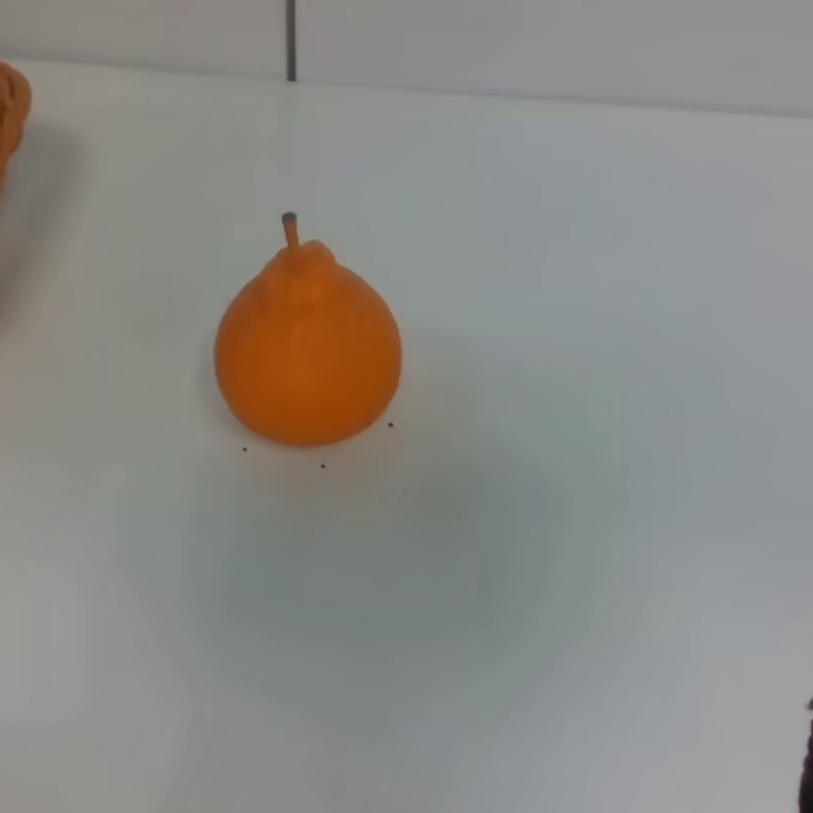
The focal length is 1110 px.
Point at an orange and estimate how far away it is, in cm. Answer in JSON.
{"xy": [305, 355], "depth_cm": 45.7}
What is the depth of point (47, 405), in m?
0.521
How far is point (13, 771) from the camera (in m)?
0.396
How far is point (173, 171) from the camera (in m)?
0.642
